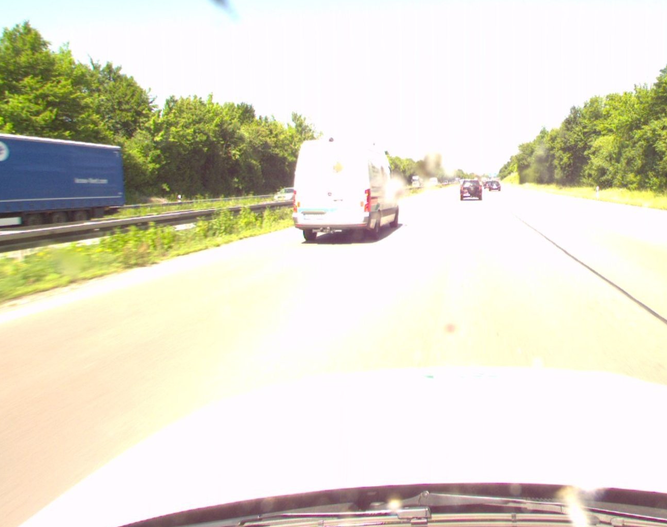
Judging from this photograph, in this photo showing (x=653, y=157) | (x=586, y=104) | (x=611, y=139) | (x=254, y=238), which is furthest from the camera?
(x=586, y=104)

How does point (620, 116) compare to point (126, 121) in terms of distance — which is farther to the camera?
point (126, 121)

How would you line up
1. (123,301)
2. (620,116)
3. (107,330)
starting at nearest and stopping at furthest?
(107,330), (123,301), (620,116)

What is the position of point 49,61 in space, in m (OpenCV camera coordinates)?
(-19.65, -14.49, 39.83)

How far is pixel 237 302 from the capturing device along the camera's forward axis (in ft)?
23.4

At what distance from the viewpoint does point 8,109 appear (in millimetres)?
36901

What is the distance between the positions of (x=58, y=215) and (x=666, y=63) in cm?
3773

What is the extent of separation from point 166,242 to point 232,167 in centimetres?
5725

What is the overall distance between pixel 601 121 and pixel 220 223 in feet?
163

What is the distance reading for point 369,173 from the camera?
41.4ft

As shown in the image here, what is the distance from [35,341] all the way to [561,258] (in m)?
7.93

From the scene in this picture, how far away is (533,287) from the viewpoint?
22.1 feet

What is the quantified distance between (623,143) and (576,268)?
134ft

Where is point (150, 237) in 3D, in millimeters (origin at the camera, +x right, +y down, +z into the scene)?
(-3899, -678, 12589)

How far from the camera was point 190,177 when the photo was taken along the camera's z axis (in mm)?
58576

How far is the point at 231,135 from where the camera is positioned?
6372cm

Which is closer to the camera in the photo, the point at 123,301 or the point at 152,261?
the point at 123,301

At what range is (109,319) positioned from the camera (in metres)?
6.67

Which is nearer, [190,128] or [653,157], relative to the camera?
[653,157]

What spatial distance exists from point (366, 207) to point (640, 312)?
24.5 ft

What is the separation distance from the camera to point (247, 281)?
8.50 m

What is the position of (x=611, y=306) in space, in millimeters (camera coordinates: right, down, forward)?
(3295, 553, 5561)

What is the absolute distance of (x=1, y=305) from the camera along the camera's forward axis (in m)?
7.84
